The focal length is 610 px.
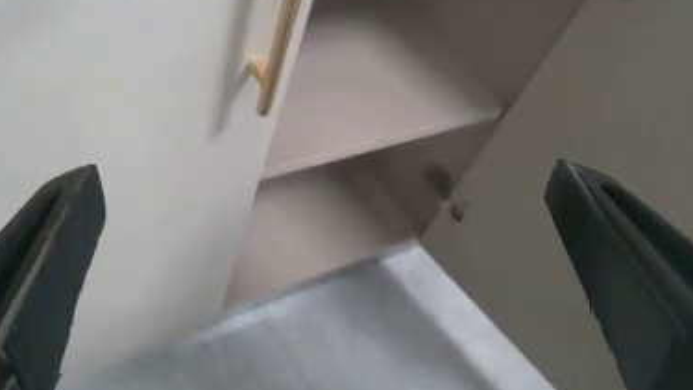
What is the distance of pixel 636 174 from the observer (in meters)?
0.720

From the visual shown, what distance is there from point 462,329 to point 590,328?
11.09 inches

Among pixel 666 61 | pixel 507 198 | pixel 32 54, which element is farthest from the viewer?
pixel 507 198

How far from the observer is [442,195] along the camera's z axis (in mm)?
967

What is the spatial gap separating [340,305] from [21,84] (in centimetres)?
76.9

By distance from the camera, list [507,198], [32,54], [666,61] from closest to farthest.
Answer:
[32,54] < [666,61] < [507,198]

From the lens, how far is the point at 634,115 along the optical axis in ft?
2.290

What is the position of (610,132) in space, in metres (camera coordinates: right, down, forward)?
(0.300, -0.072, 0.724)

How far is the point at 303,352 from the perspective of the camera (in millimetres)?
965

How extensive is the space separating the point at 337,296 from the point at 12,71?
782 mm

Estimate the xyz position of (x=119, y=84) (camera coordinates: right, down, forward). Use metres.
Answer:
(-0.152, -0.074, 0.388)

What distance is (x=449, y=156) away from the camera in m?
0.936

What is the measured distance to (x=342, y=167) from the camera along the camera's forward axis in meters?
1.059

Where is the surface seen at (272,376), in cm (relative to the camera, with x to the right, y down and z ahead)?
(-11.8, 28.2, 92.3)

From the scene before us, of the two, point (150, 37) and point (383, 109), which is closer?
point (150, 37)

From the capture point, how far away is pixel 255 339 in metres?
0.948

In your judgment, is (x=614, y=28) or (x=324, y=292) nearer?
(x=614, y=28)

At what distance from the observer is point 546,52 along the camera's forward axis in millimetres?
758

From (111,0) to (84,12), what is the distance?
1.7 centimetres

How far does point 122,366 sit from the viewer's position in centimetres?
84.4

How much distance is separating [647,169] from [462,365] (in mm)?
492

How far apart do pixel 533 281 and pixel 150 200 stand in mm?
592

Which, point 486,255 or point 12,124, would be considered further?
point 486,255
